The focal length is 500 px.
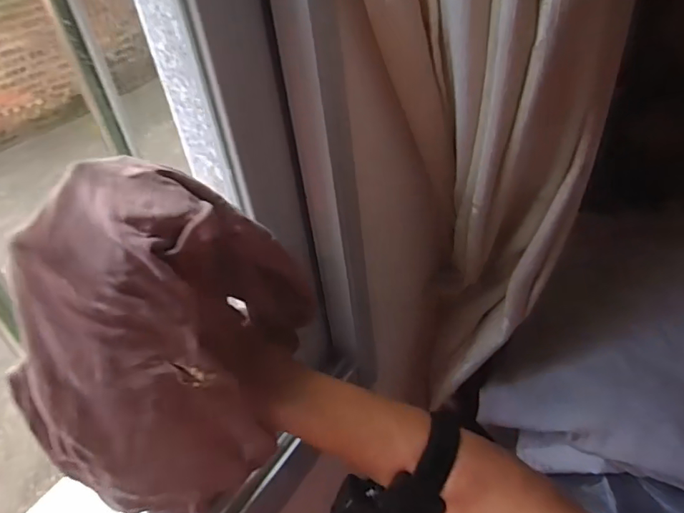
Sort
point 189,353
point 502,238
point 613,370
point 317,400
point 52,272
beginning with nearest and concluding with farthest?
point 52,272, point 189,353, point 317,400, point 502,238, point 613,370

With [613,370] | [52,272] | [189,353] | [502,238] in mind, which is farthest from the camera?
[613,370]

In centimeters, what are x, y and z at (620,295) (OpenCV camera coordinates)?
(32.4, 4.6, 57.2)

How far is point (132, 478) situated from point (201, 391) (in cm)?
6.8

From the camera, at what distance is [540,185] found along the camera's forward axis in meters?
0.416

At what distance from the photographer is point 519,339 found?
58.5 centimetres

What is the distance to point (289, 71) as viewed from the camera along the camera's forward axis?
1.166 ft

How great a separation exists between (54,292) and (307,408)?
0.165 m

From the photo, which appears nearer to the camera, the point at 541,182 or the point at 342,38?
the point at 342,38

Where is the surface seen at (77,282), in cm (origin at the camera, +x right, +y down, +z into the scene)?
(-13.5, 1.3, 25.9)

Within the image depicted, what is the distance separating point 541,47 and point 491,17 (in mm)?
37

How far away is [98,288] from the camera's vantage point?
262mm

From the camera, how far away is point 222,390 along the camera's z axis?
29.7cm

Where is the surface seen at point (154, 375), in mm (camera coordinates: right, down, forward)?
(-102, 65, 276)

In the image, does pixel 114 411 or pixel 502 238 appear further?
pixel 502 238

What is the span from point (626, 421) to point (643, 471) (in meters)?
0.049

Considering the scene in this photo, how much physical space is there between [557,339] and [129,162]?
497 millimetres

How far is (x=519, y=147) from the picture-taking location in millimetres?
370

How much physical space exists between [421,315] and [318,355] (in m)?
0.154

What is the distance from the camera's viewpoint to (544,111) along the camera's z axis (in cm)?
34.5

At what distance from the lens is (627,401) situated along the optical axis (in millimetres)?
525

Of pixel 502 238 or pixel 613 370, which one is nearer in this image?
pixel 502 238

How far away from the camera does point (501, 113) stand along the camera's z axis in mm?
346
